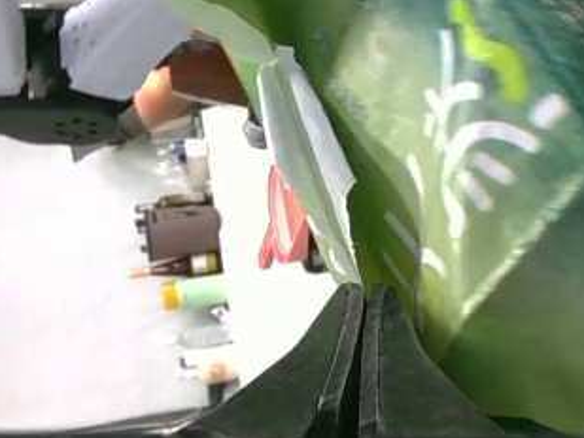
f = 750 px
what is distance of the spot at pixel (380, 306) to the camera
A. 12 centimetres
B. 7 centimetres
A
What's the distance to the spot at pixel (150, 403) from the camera position?
A. 268 centimetres
B. 436 centimetres
A
How much farther from the camera is the spot at pixel (78, 336) than the spot at pixel (4, 65)?
A. 444 centimetres
B. 896 centimetres
C. 1808 centimetres
D. 220 centimetres
D
How far is the spot at pixel (193, 318) located from the spot at pixel (78, 336)?
A. 406 centimetres
B. 187 centimetres
C. 40 centimetres
D. 86 centimetres
C
Let me check the distance from the spot at pixel (12, 165) to the spot at pixel (4, 65).
A. 257 centimetres
B. 129 centimetres
A
What's the 3D distance the spot at pixel (150, 403) to the spot at pixel (129, 338)?
A. 24 centimetres
B. 48 centimetres
A
